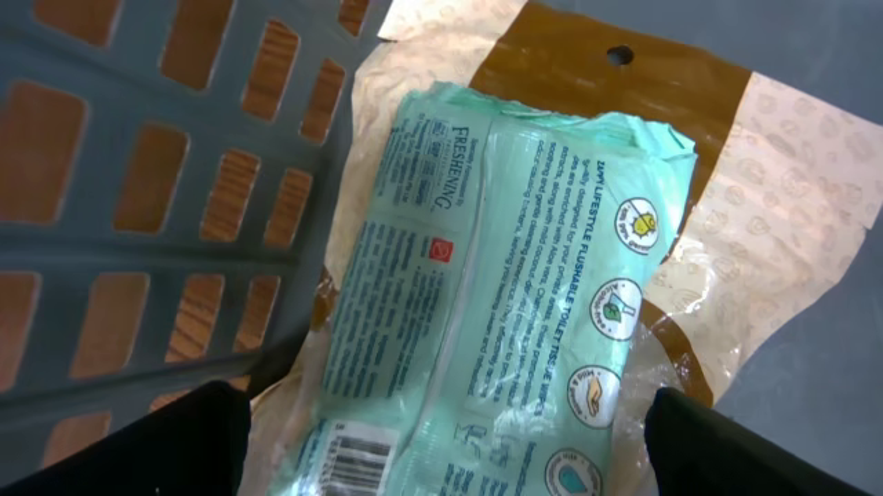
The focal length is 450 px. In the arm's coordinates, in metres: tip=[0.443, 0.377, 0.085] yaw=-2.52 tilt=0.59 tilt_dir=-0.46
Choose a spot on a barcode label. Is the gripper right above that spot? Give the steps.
Barcode label: pixel (360, 452)
Where the gripper would land: (445, 401)
Gap right in the image ≈ -0.019 m
Gap up in the image ≈ -0.012 m
Image right, in the arm's axes = (cos(yaw), sin(yaw)) = (cos(-2.52), sin(-2.52)) = (-0.813, -0.582)
Image up, in the arm's axes = (-sin(yaw), cos(yaw)) = (0.582, -0.813)
Move = gap right · image right + gap up · image up = -0.019 · (-0.813, -0.582) + (-0.012) · (0.582, -0.813) = (0.008, 0.021) m
Target = tip + move = (0.443, 0.377) + (0.008, 0.021) = (0.451, 0.398) m
Length of the move = √(0.008² + 0.021²) = 0.022 m
Lined up (within 0.02 m)? 0.022 ≥ 0.02, so no
